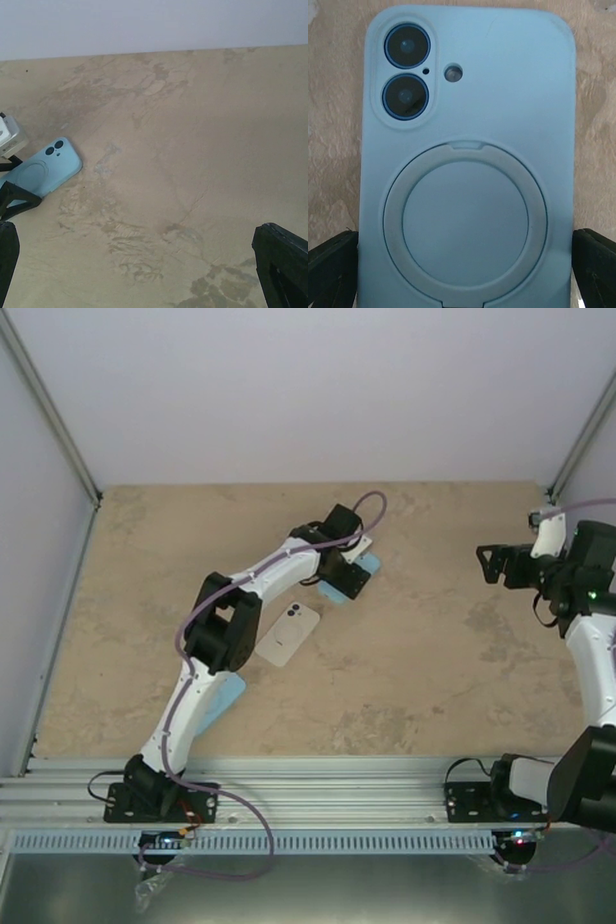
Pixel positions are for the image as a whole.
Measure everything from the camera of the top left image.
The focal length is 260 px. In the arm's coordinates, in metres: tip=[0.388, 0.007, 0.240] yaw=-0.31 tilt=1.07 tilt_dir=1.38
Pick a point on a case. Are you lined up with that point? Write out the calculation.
Case: pixel (47, 171)
Spot straight below the gripper: (184, 295)
Offset right in the picture ≈ -0.191 m
Offset up in the picture ≈ 0.170 m
Picture right, in the arm's axes = (cos(yaw), sin(yaw)) = (cos(-0.31), sin(-0.31)) = (0.952, -0.305)
Picture up, in the arm's axes = (-sin(yaw), cos(yaw)) = (0.305, 0.952)
Move = offset right × picture right + offset up × picture up = -0.191 × (0.952, -0.305) + 0.170 × (0.305, 0.952) = (-0.130, 0.220) m
Target = tip + move = (0.388, 0.007) + (-0.130, 0.220) = (0.258, 0.227) m
Distance to move = √((-0.130)² + 0.220²) = 0.256 m
Lined up (within 0.02 m)? 0.256 ≥ 0.02, so no
